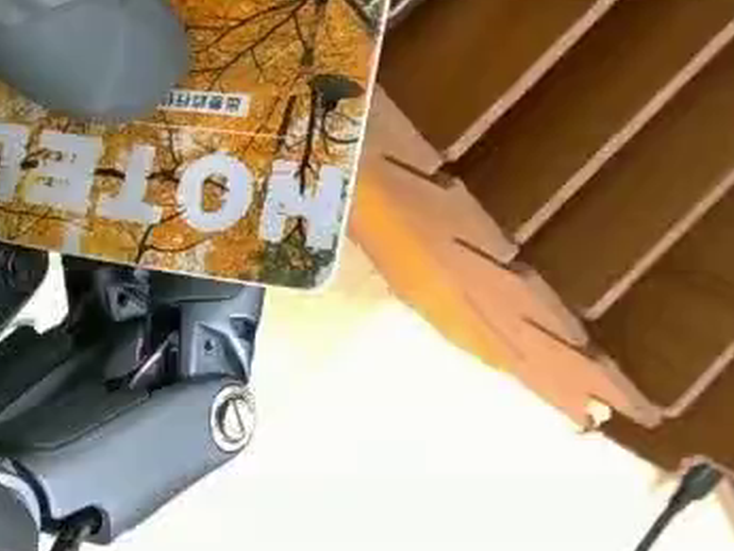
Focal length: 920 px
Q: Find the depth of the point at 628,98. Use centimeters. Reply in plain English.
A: Maybe 23.0 centimetres.
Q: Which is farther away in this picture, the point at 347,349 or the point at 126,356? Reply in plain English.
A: The point at 347,349 is further.
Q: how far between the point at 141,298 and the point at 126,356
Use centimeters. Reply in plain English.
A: 0.8 centimetres or so.
